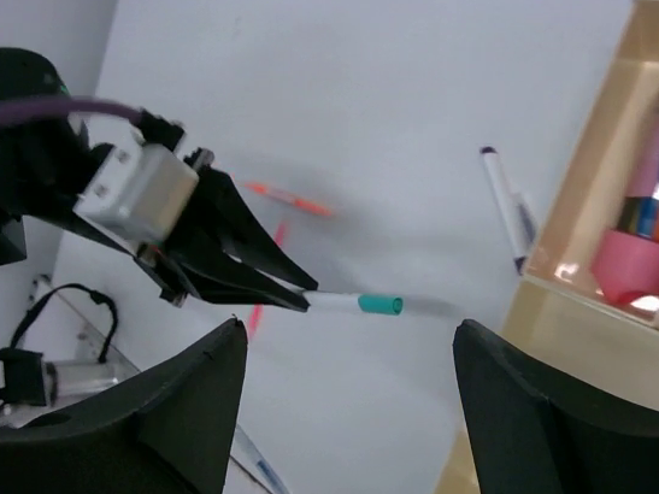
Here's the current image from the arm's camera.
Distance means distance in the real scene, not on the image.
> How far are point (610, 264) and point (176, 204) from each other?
Around 247 millimeters
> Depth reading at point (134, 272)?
Around 699 millimeters
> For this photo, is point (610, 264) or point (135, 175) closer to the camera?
Point (135, 175)
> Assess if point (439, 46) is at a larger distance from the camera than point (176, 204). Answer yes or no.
Yes
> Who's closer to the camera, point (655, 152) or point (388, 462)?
Point (655, 152)
